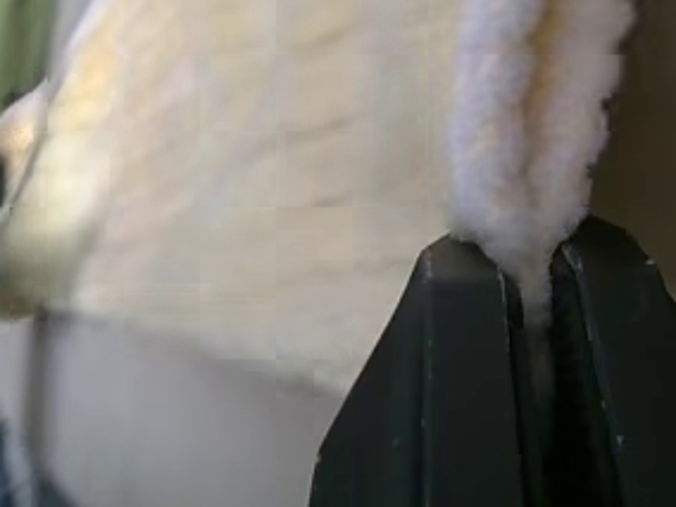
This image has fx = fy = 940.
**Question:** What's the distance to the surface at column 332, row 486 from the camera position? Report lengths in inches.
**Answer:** 2.7 in.

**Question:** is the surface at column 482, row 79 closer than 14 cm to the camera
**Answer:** Yes.

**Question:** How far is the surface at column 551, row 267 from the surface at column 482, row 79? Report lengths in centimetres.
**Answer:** 2.1 cm.

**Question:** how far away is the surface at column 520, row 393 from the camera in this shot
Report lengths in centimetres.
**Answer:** 7.0 cm.

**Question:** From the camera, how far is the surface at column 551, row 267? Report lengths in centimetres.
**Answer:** 8.2 cm.

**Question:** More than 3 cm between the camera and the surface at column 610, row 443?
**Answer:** Yes.

